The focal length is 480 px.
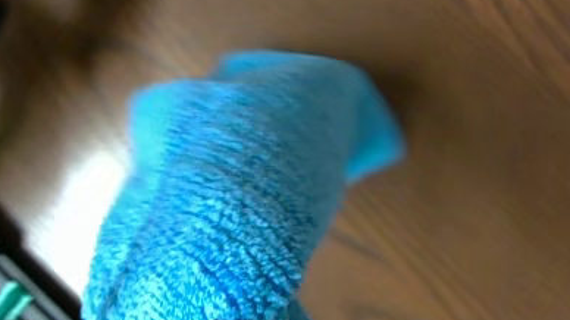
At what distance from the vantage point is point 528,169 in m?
0.377

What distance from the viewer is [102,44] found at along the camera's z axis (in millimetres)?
380

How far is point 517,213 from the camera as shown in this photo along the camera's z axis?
0.378 m

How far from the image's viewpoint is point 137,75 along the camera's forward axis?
38.0cm

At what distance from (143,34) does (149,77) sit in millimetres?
34

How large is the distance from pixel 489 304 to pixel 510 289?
0.019 m

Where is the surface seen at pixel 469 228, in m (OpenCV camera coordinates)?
(0.140, 0.053, 0.379)

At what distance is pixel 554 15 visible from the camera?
0.374m

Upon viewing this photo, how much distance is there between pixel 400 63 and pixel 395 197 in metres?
0.102

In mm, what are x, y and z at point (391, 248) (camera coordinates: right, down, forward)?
(82, 70, 380)

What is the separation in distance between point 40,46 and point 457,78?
33.4 centimetres

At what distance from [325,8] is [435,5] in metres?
0.082

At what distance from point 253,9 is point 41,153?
0.691ft

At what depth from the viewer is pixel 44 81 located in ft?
1.251

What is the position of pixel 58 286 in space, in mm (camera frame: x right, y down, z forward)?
(-193, 108, 383)

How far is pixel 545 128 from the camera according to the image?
1.234ft

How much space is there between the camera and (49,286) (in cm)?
38.3

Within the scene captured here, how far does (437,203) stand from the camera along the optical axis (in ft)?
1.242
